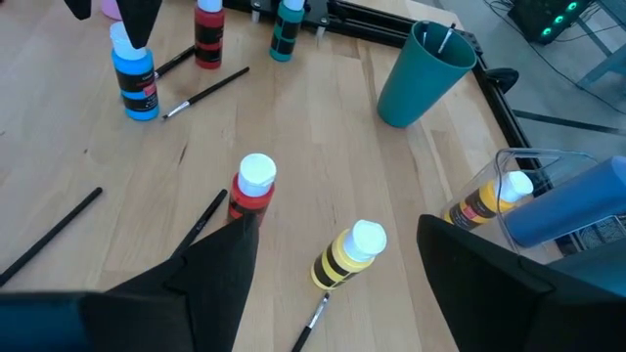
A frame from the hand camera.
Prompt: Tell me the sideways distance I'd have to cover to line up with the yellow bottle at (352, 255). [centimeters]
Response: right by 2.0 cm

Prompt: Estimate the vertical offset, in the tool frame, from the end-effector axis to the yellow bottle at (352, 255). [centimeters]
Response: down by 8.4 cm

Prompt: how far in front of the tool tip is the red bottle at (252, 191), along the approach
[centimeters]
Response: 12.1 cm

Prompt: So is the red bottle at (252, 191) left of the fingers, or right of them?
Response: left

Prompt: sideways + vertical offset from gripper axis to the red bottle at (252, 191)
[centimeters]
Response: left by 5.5 cm; down by 4.0 cm

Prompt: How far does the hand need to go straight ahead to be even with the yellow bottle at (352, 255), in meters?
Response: 0.104 m

